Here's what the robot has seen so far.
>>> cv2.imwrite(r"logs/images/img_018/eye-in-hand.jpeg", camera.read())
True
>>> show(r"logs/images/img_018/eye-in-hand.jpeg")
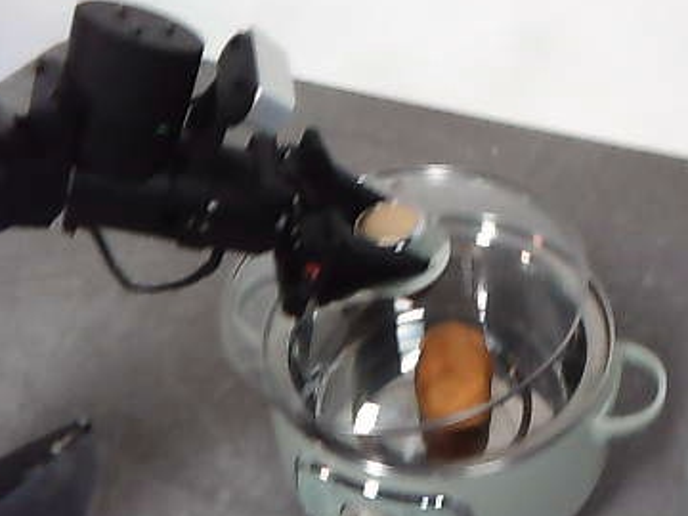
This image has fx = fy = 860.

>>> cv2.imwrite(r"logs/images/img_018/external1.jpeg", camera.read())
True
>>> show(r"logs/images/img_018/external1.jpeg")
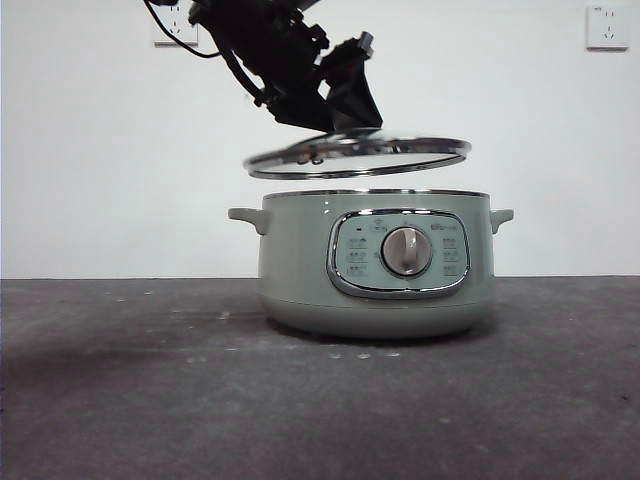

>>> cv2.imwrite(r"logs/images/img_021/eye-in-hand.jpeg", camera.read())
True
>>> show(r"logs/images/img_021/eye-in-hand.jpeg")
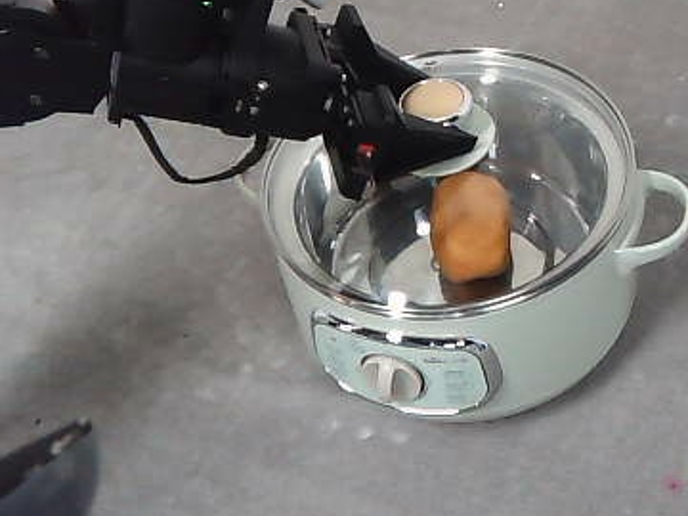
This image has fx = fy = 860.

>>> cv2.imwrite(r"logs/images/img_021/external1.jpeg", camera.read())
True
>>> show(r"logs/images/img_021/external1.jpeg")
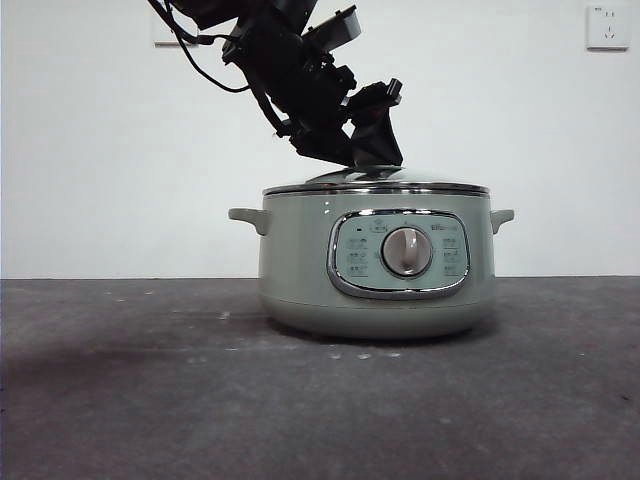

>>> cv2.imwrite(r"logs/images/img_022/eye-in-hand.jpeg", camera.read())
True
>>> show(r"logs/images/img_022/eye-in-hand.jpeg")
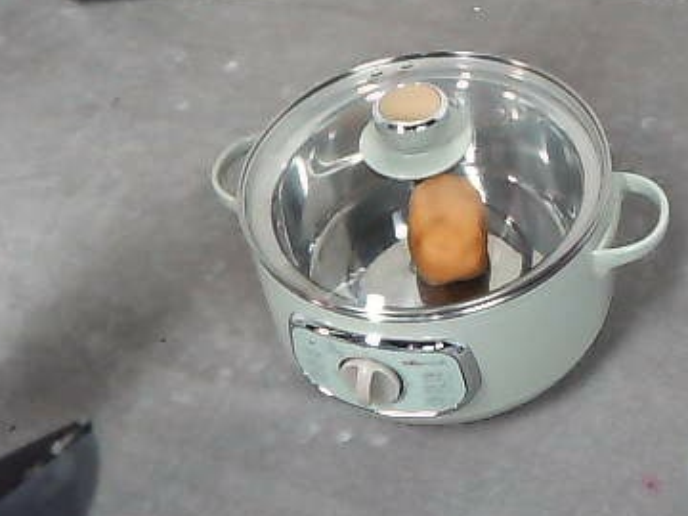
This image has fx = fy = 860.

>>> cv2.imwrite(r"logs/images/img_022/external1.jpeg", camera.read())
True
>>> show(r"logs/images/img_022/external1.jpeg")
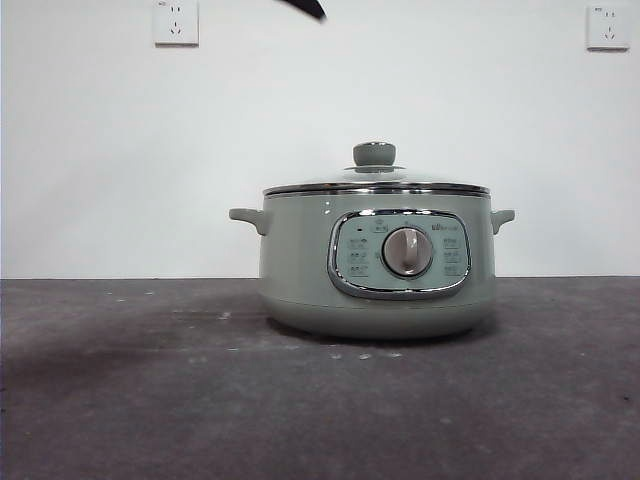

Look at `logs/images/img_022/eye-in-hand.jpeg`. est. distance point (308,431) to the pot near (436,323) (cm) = 16.5
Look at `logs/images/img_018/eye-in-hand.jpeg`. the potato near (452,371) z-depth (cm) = 58.7
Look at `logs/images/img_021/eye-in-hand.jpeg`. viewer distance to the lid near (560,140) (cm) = 58.1
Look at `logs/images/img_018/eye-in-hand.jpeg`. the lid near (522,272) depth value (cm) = 61.5
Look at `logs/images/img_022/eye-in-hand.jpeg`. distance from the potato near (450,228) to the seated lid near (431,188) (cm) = 2.9
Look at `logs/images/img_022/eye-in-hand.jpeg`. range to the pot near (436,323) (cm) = 47.9
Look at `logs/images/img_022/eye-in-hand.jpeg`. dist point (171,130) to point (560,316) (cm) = 46.8
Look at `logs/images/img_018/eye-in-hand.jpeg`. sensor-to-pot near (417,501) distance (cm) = 50.4
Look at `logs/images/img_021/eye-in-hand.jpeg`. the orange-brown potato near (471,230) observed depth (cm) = 55.9
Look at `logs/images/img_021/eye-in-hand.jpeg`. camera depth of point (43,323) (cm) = 71.6
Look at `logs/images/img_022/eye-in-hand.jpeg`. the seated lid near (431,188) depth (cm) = 56.4
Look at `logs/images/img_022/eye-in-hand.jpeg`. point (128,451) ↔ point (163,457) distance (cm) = 2.7
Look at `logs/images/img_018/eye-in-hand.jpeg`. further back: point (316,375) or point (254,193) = point (316,375)
